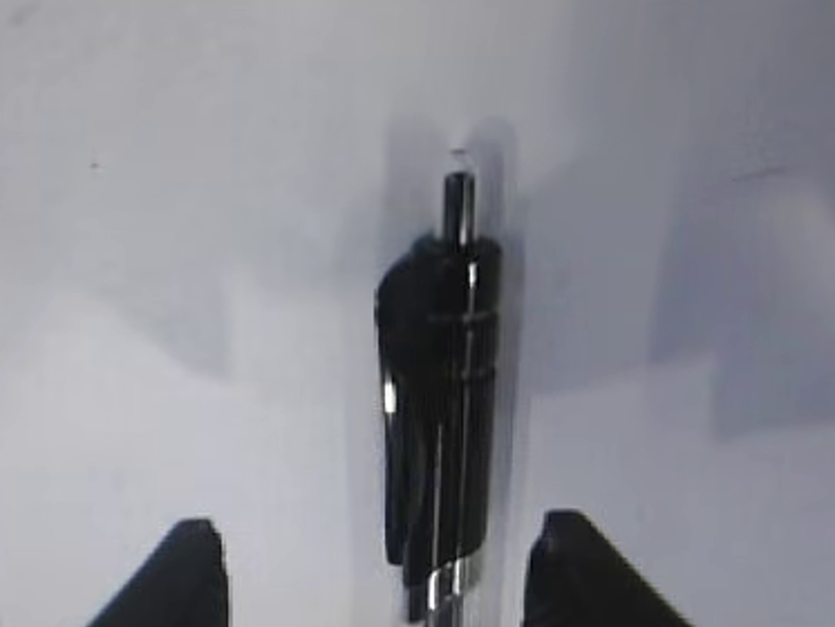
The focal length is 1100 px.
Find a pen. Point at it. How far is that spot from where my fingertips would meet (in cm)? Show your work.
Where the fingertips would meet: pixel (367, 549), depth ≈ 12.1 cm
Pen: pixel (435, 305), depth ≈ 13.6 cm
Forward = object depth - fingertip depth = 13.6 - 12.1 = 1.5 cm
Right of the fingertips ≈ 0.8 cm
Down from the fingertips ≈ -2.7 cm
Distance = √(forward² + right² + down²) = √(1.5² + 0.8² + (-2.7)²) = 3.2 cm
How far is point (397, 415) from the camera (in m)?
0.145
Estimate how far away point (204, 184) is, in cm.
14.5
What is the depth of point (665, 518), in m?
0.151
